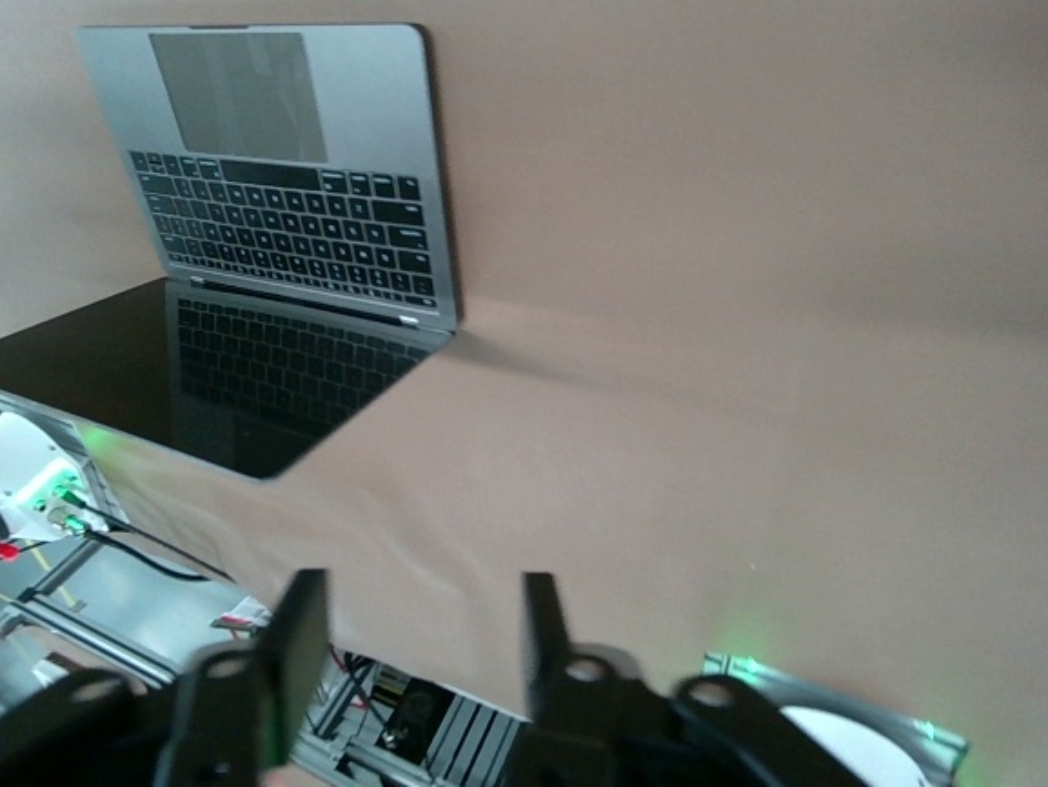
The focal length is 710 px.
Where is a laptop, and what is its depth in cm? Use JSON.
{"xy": [280, 155], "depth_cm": 49.5}
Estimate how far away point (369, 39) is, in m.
0.417
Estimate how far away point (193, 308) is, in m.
0.571
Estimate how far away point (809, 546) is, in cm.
49.3
